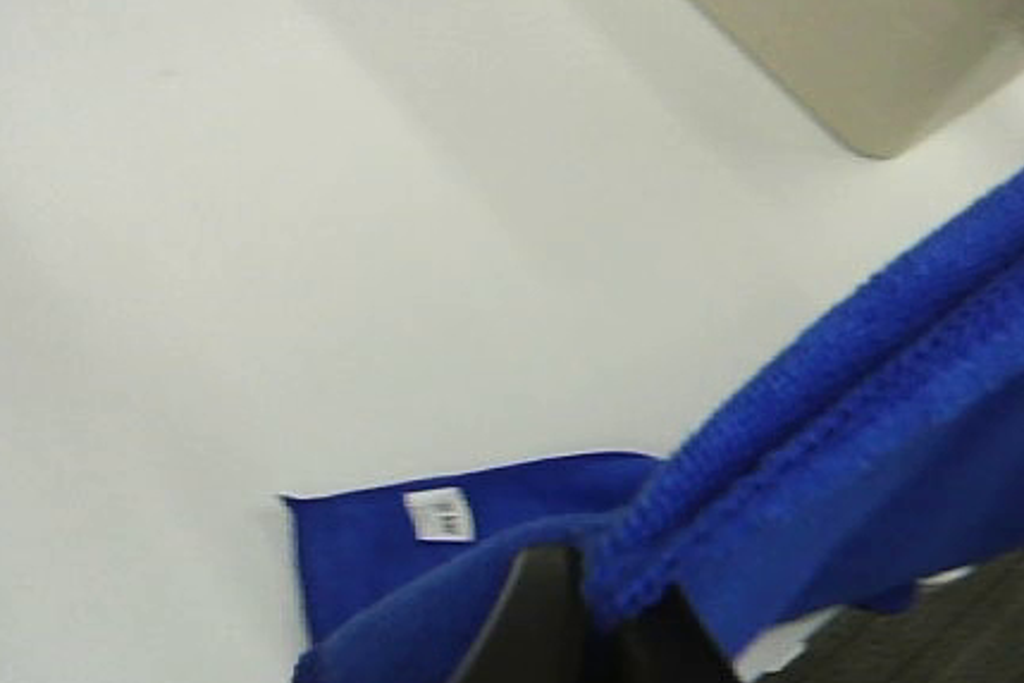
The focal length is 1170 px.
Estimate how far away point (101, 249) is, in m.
0.583
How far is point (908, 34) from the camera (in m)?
0.697
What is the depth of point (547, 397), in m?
0.603
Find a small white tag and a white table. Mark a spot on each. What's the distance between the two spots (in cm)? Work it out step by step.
Small white tag: pixel (438, 514), depth: about 55.1 cm
White table: pixel (132, 230), depth: about 59.2 cm
Difference across the image: about 20.8 cm
Depth difference = 59.2 - 55.1 = 4.1 cm
Straight-line distance = sqrt(difference across the image^2 + depth difference^2) = sqrt(20.8^2 + 4.1^2) = 21.2 cm
